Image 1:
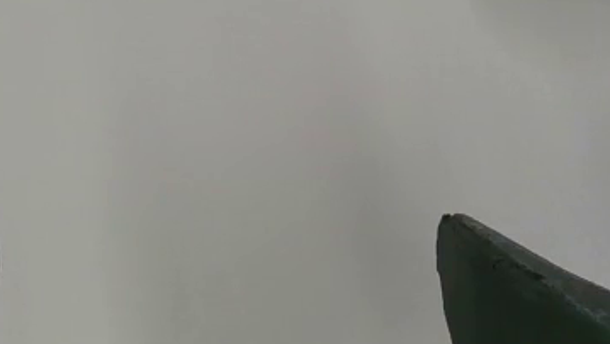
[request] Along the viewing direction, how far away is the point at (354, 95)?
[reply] 33.9 centimetres.
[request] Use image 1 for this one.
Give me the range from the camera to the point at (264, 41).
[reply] 35.9 centimetres.
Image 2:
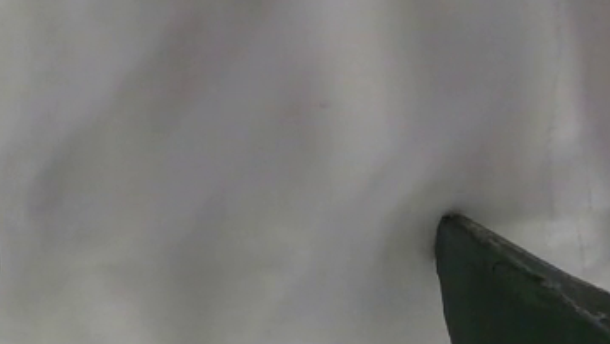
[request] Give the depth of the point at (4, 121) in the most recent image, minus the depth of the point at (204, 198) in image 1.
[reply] -19.4 centimetres.
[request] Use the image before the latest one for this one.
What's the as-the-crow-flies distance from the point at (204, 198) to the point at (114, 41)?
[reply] 10.7 centimetres.
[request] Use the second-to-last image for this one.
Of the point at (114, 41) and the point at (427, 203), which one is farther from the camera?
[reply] The point at (114, 41).
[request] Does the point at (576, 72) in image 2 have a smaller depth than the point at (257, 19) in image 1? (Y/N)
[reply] Y.
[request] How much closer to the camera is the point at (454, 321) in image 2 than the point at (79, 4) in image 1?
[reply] 25.6 centimetres.
